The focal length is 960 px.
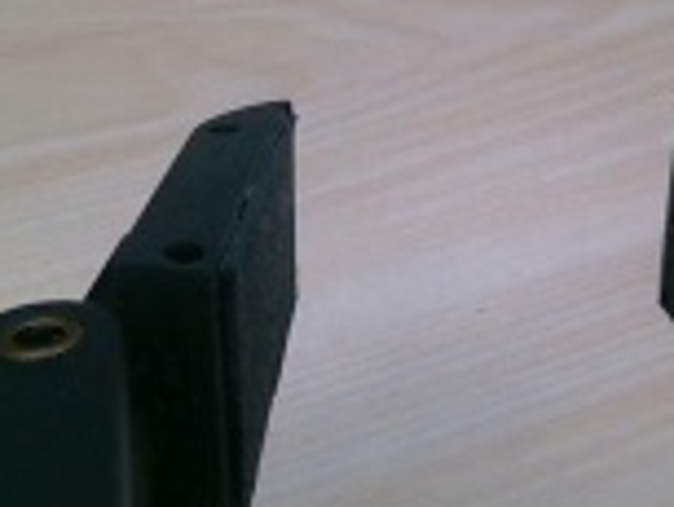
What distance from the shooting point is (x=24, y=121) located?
0.214 meters

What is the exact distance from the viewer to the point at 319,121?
8.73 inches

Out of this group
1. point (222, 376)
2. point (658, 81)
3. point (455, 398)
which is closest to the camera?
point (222, 376)

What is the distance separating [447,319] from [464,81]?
2.66 inches

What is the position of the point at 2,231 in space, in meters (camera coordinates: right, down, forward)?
(-0.067, -0.005, 0.199)

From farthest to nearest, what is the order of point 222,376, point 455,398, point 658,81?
point 658,81 → point 455,398 → point 222,376

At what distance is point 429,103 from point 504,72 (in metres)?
0.023

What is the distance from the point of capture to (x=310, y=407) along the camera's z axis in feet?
0.600

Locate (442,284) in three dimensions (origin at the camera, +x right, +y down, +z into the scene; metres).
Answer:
(0.022, 0.006, 0.200)

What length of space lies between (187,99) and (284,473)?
0.298 ft

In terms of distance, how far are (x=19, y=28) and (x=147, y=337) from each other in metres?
0.169

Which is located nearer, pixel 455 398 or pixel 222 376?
pixel 222 376

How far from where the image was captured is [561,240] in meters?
0.208

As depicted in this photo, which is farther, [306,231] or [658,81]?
[658,81]

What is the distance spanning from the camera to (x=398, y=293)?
0.198m

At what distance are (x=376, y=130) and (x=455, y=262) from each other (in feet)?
0.128

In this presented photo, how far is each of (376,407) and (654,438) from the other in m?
0.055

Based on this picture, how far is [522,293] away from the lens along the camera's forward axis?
0.200 m

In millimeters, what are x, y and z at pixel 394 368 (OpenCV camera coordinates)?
(12, 22, 189)

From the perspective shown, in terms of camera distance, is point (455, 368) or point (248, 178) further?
point (455, 368)

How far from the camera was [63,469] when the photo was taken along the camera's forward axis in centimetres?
6.4

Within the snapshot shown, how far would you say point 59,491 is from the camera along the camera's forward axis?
62 millimetres

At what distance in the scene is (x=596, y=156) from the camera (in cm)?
22.2
